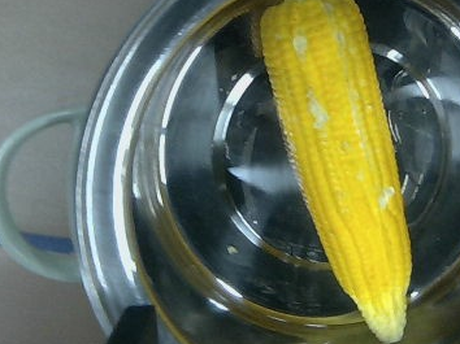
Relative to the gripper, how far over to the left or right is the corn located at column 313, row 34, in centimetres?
Maybe 0.2 centimetres left.
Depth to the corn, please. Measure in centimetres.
27.5 centimetres or so.
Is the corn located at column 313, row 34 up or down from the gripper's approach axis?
Move the gripper up.
